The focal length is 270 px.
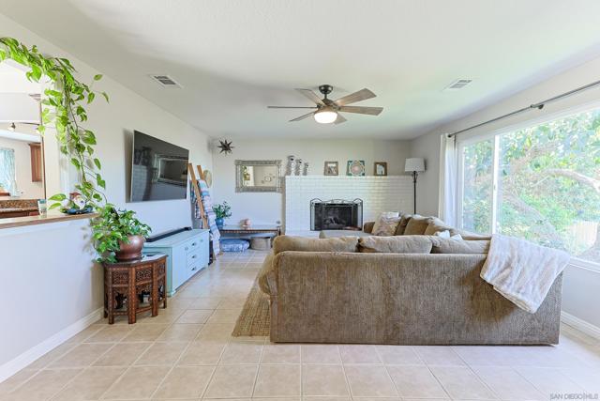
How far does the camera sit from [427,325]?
2.12 meters

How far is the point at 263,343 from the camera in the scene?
85.1 inches

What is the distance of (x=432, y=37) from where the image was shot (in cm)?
197

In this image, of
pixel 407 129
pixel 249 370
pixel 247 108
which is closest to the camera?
pixel 249 370

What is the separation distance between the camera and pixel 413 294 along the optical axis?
6.92 ft

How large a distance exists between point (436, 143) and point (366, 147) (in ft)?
5.02

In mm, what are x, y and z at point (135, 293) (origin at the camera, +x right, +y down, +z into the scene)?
(-1492, 842, 2477)

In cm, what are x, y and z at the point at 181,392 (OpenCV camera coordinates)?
(-71, 114, 163)

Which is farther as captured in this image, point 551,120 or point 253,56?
point 551,120

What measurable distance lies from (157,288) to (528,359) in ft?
10.3

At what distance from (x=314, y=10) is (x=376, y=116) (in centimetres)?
272

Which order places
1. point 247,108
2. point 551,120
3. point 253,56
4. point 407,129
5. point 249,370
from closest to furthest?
point 249,370 → point 253,56 → point 551,120 → point 247,108 → point 407,129

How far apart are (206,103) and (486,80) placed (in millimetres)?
3163

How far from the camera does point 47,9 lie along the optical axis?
5.55ft

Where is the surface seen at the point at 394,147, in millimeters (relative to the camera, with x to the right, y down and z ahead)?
(2115, -1178, 6129)

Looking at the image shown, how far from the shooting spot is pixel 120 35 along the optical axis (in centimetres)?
194

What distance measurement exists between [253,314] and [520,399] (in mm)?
2051

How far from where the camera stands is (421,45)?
209cm

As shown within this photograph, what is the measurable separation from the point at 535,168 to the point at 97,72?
4.53 m

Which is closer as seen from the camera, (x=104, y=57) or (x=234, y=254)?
(x=104, y=57)

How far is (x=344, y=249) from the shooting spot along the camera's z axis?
2254 millimetres

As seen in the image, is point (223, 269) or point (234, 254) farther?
point (234, 254)

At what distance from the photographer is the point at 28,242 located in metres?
1.89
